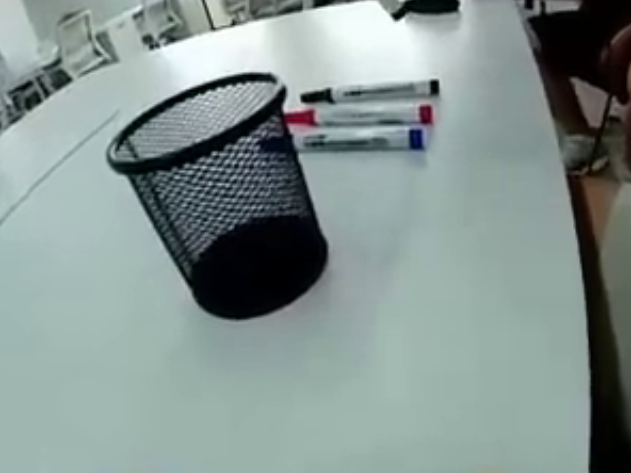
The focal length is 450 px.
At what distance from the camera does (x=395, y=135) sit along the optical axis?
0.315 metres

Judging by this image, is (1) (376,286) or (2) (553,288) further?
(1) (376,286)

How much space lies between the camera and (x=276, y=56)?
60.3cm

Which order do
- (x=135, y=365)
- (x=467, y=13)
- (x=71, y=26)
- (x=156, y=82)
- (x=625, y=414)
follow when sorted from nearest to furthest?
(x=135, y=365)
(x=625, y=414)
(x=467, y=13)
(x=156, y=82)
(x=71, y=26)

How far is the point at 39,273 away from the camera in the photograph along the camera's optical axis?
0.322 metres

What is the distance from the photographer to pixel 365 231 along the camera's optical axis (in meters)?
0.257

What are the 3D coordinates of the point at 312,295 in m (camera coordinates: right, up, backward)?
(-0.002, -0.030, -0.229)

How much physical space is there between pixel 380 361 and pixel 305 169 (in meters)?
0.178

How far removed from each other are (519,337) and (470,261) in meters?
0.053

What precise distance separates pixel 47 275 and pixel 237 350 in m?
0.205

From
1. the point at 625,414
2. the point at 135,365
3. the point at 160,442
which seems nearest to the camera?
the point at 160,442

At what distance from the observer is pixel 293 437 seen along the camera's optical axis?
0.169 meters

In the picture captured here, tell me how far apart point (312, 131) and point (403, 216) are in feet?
0.478

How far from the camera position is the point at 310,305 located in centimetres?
22.3

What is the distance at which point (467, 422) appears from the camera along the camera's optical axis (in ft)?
0.508

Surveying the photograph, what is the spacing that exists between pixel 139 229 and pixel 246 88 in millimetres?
158

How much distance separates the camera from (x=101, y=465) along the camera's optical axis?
17.4 cm

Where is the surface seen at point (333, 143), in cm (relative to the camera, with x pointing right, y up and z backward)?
(1.4, 7.1, -33.8)

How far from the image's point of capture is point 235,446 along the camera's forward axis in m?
0.171

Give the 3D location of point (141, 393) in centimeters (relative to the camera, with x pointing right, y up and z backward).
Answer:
(-8.7, -7.7, -20.4)

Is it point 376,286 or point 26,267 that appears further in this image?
point 26,267

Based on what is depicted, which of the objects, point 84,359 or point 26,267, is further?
point 26,267

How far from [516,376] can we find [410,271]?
79mm
